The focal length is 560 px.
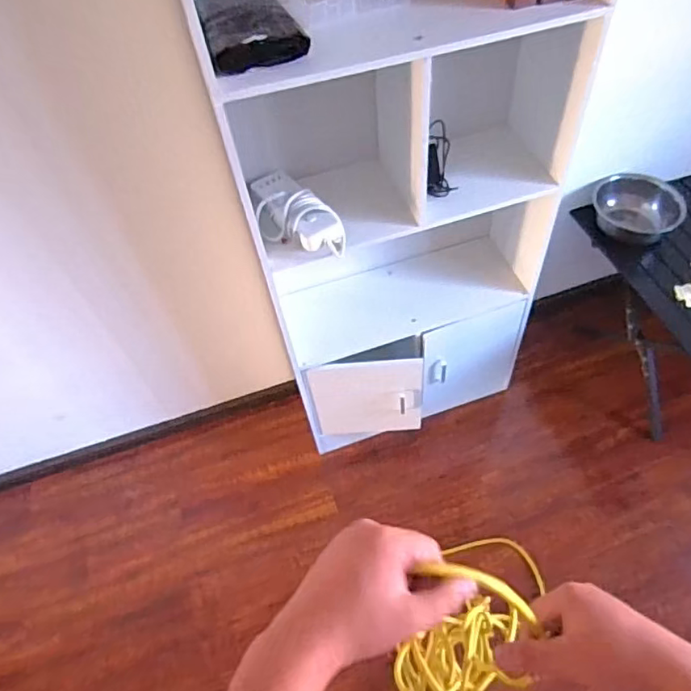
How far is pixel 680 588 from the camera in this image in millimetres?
1284

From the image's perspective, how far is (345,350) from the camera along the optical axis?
53.64 inches

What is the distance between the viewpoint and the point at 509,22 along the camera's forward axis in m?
0.788

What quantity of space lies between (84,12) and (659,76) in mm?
1598

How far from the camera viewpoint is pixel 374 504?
61.73 inches

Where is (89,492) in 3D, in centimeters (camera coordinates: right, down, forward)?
(-71.6, 40.9, 164.3)

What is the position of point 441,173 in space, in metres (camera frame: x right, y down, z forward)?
(0.186, -0.333, 1.069)

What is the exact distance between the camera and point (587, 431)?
161.0 centimetres

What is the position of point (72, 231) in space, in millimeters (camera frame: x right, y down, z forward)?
(-574, -242, 1214)

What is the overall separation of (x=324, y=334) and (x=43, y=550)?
983mm

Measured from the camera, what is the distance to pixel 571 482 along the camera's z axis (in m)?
1.580

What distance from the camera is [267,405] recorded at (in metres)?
1.660

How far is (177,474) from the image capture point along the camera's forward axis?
5.416ft

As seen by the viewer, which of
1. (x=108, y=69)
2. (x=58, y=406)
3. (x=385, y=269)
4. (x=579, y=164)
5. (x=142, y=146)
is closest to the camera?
(x=108, y=69)

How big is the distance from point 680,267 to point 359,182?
0.841m

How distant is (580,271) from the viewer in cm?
148.4

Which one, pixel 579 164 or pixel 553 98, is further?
pixel 579 164

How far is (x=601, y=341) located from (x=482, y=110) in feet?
2.742

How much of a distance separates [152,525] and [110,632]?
266mm

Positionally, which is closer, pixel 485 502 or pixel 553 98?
pixel 553 98

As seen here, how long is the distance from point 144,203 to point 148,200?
1.2 cm

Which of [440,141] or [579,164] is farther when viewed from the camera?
[579,164]

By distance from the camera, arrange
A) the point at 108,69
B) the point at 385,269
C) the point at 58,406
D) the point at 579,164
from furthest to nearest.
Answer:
the point at 579,164, the point at 58,406, the point at 385,269, the point at 108,69
